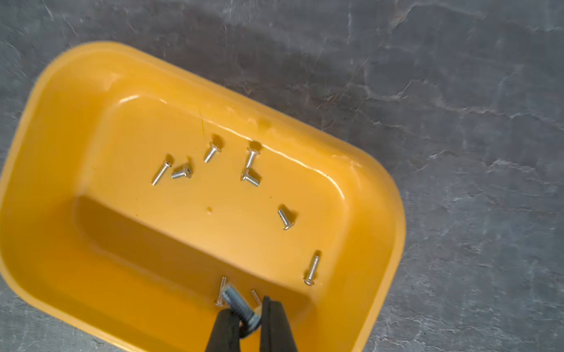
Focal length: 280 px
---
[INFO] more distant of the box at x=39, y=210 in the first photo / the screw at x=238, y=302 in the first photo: the box
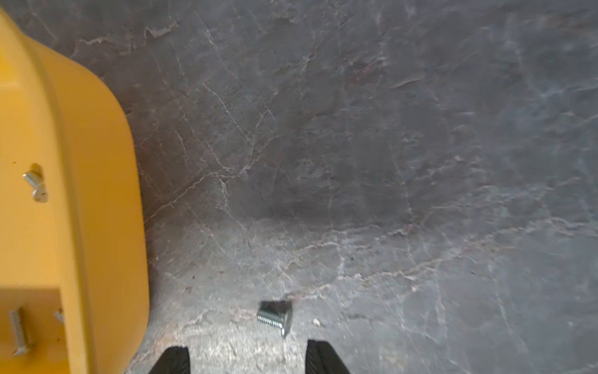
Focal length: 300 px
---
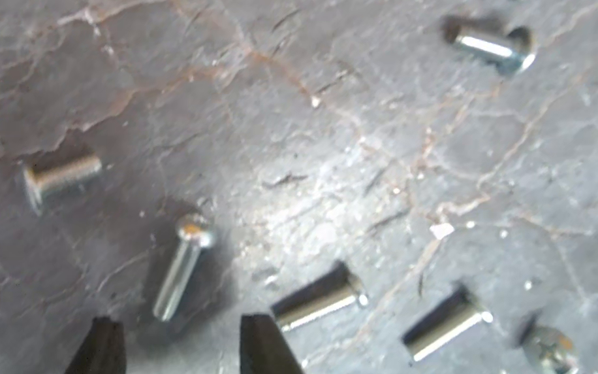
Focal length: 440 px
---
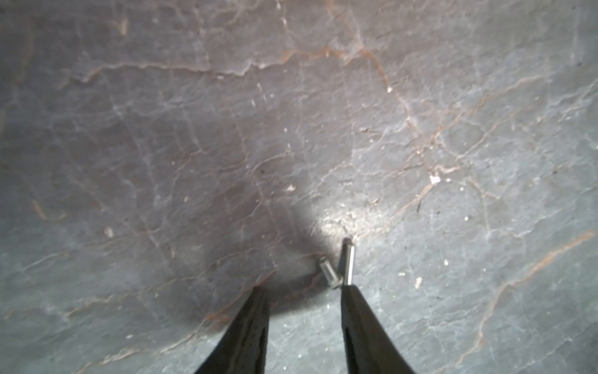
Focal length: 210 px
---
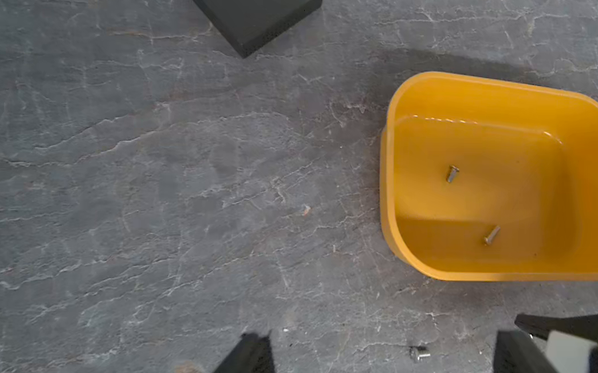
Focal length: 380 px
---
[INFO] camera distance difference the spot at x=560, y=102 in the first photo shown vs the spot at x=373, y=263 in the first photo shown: 2.5 inches
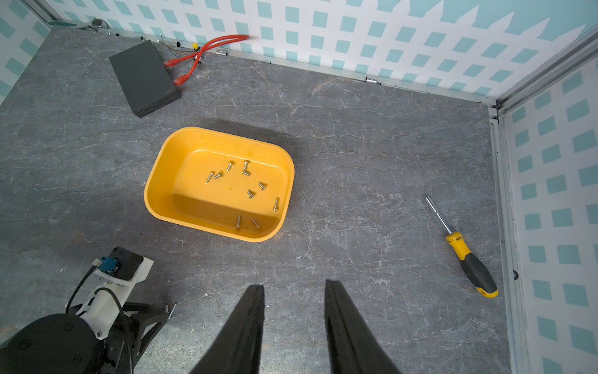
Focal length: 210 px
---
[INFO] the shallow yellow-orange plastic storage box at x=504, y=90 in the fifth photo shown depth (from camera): 12.7 inches
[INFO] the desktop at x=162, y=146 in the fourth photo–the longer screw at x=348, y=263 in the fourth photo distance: 3.7 inches
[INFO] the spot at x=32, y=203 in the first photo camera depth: 7.0 inches
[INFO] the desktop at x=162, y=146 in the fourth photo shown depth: 3.0 inches
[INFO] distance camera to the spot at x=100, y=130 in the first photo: 8.4 inches
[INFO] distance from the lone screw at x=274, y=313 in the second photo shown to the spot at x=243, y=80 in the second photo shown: 4.0 inches
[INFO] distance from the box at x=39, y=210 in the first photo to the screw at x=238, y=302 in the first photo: 7.5 inches
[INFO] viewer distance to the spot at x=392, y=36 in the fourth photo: 3.3 inches
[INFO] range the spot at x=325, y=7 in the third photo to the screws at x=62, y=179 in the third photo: 2.7 inches
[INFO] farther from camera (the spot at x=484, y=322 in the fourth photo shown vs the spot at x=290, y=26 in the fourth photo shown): the spot at x=484, y=322 in the fourth photo shown
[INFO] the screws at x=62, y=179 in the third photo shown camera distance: 3.3 inches
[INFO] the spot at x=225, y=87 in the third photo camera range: 3.8 inches
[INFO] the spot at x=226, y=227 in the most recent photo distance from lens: 15.7 inches
